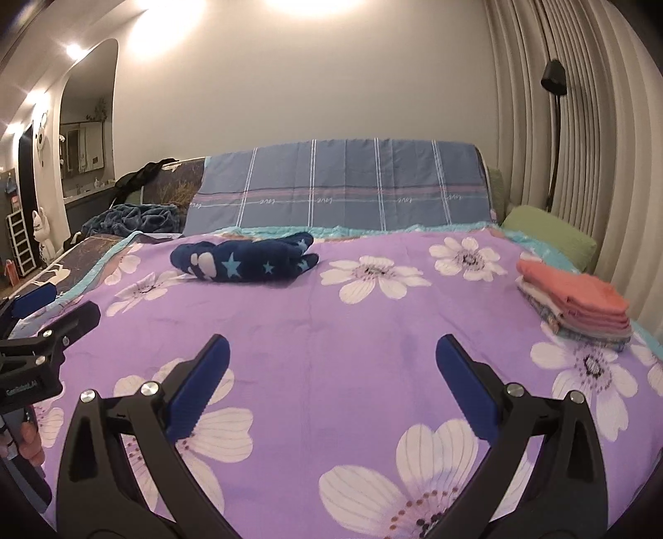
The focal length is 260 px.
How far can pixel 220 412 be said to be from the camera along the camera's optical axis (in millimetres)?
242

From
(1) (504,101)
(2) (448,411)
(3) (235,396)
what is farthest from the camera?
(1) (504,101)

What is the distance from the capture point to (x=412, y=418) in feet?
0.757

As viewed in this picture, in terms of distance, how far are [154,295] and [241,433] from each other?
0.439 meters

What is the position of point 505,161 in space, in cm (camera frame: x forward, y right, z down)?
(121.0, 107.0, -62.8)

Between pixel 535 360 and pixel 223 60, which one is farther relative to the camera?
pixel 223 60

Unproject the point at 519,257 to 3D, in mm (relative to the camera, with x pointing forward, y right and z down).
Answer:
(630, 578, -16)

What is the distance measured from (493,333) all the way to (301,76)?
56.80 inches

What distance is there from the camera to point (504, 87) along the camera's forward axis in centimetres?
99.3

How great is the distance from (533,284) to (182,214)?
4.749ft

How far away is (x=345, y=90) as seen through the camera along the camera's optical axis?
113.7 cm

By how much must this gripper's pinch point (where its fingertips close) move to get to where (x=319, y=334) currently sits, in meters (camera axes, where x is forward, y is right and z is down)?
(0.246, -0.020, 0.072)

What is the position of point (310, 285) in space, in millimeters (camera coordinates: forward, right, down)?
(504, -44, 44)

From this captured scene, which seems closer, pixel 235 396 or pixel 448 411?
pixel 448 411

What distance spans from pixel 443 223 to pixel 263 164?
885 mm

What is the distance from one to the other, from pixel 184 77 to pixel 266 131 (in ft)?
2.503

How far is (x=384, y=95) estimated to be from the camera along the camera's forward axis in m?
1.142

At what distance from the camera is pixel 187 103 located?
3.788ft

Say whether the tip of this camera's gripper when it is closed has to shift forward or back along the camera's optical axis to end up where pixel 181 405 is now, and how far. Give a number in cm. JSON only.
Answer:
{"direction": "back", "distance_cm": 6.4}

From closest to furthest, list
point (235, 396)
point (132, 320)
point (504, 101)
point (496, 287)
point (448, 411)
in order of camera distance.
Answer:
point (448, 411) → point (235, 396) → point (132, 320) → point (496, 287) → point (504, 101)

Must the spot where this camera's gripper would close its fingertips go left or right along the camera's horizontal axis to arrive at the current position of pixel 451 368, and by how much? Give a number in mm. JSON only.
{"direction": "right", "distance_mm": 51}

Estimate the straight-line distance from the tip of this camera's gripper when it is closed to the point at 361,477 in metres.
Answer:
0.174

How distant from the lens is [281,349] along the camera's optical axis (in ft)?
1.143

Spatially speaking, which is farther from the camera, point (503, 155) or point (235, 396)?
point (503, 155)

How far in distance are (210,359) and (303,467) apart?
186mm

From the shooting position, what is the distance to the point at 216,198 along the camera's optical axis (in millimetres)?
1075

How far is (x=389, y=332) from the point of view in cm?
36.2
